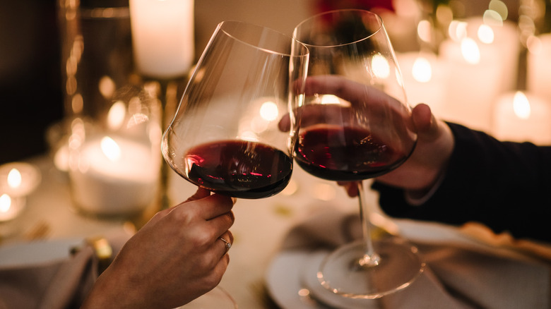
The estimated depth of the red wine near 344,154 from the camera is 644 millimeters.
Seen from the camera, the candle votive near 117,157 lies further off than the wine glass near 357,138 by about 192 millimeters.
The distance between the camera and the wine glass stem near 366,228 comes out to 690 millimeters.
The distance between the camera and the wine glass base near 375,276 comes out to 679 millimeters.
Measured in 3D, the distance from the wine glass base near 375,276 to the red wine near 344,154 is 110 millimeters.
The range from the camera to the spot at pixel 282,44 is 602 millimeters.
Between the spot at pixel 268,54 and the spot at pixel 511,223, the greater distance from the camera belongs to the spot at pixel 511,223.
